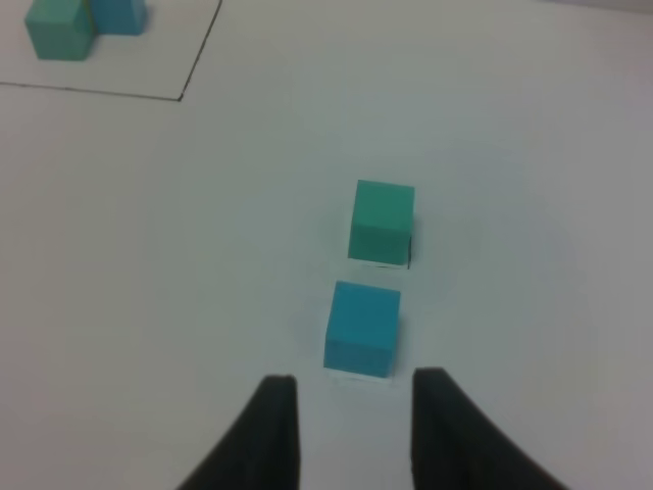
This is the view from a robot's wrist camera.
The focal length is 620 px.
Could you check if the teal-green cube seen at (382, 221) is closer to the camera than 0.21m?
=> no
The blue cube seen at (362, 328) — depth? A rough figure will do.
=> I'd say 0.36m.
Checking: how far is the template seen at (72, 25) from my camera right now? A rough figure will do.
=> Close to 0.55m.
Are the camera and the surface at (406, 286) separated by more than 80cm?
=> no
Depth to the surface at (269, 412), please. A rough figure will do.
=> Depth: 0.10m.
